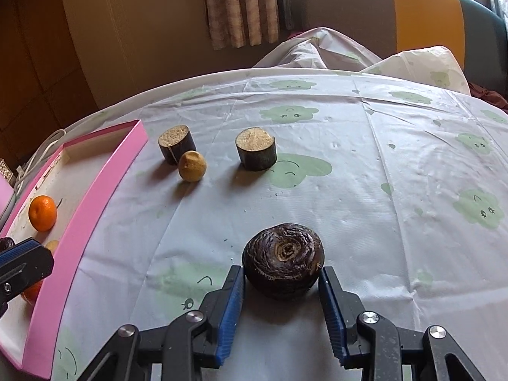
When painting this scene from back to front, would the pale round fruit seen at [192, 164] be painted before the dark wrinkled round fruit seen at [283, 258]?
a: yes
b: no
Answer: a
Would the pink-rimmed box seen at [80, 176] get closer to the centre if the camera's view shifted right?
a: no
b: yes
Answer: a
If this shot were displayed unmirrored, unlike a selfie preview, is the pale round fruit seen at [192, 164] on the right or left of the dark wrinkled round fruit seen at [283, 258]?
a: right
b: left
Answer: b
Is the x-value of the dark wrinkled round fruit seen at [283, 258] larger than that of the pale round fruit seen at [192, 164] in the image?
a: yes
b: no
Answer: a
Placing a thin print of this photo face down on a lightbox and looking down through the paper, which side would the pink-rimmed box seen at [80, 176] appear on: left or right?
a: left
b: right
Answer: b
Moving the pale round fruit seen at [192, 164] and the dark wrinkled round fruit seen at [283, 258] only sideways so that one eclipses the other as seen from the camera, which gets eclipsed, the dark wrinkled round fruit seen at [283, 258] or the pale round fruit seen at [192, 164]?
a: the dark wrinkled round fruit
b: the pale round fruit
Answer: b
